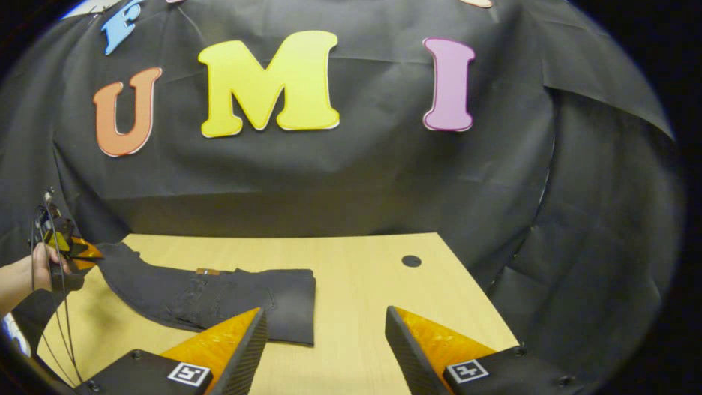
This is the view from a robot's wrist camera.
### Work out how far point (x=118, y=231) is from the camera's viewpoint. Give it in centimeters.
60.8 centimeters.

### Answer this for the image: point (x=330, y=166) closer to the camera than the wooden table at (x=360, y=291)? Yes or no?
no

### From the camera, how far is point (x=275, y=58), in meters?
Estimated at 0.505 meters.

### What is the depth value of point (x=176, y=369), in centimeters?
It's about 5.1 centimeters away.

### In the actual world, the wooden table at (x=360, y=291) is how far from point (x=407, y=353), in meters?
roughly 0.435 meters

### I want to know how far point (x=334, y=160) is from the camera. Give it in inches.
I'd estimate 24.0 inches.

